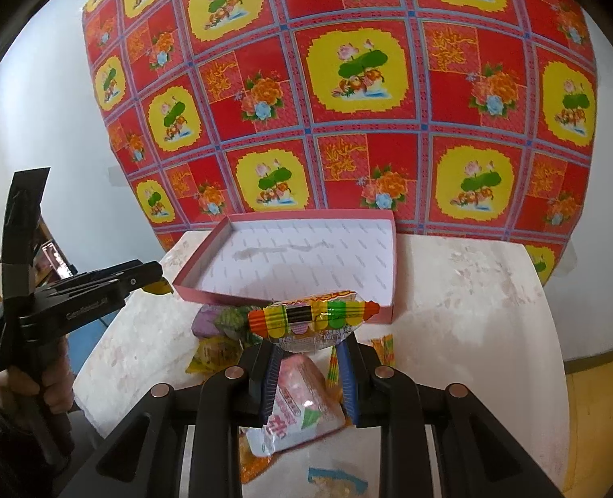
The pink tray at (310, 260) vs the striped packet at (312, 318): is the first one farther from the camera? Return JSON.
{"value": true}
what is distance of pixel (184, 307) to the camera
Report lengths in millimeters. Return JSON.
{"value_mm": 307}
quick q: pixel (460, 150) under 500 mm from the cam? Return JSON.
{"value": true}
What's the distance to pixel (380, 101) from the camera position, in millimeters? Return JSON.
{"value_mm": 244}
